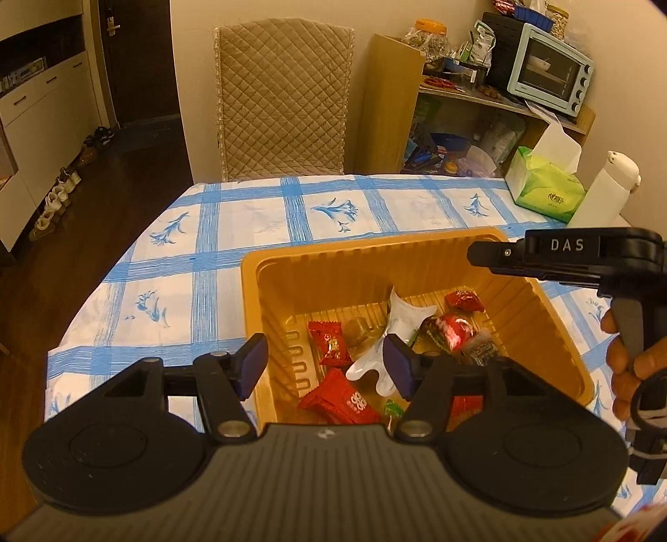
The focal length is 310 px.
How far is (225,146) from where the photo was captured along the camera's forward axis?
3.083ft

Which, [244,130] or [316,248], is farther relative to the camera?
[244,130]

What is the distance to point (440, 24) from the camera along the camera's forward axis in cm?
79.0

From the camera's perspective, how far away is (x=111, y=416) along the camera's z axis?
0.054 meters

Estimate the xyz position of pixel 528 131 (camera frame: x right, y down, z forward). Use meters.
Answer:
(0.788, -0.517, 0.943)

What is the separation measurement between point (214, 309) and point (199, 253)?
8.3cm

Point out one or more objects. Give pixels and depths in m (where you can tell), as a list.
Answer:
- white bottle [604,192]
- quilted chair [283,99]: 0.888 m
- green tissue box [546,192]: 0.427 m
- white wrapper [399,316]: 0.275 m
- toaster oven [550,69]: 0.784 m
- red foil candy [452,329]: 0.265 m

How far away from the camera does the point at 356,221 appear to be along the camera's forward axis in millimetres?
396

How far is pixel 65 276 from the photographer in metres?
1.178

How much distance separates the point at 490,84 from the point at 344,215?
100.8 cm

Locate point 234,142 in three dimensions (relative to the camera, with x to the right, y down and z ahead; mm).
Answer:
(-301, -400, 942)

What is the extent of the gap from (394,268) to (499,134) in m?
1.161

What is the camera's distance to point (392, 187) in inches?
17.95

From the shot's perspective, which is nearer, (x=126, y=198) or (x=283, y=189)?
(x=283, y=189)

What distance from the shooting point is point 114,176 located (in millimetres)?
1755

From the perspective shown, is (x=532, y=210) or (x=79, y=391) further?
(x=532, y=210)

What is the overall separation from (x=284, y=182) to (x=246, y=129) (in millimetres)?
607

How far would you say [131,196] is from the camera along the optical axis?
1.624 meters
